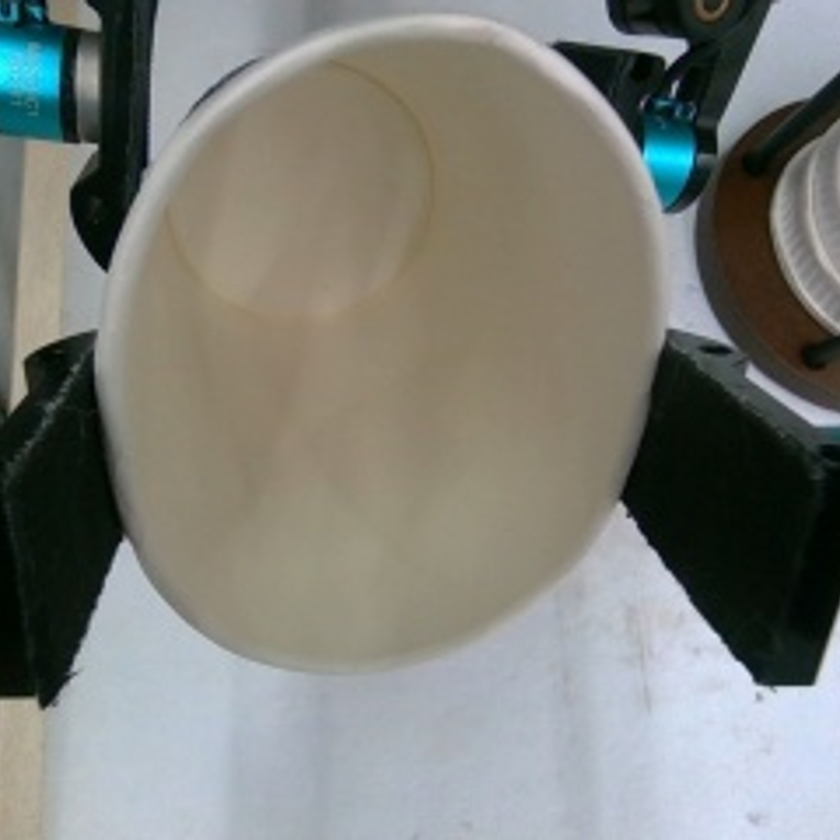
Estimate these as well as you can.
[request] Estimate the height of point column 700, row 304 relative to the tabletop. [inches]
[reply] 0.0 inches.
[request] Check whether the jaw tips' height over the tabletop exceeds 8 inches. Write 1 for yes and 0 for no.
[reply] 0.
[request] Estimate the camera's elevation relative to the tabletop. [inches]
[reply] 8.5 inches.
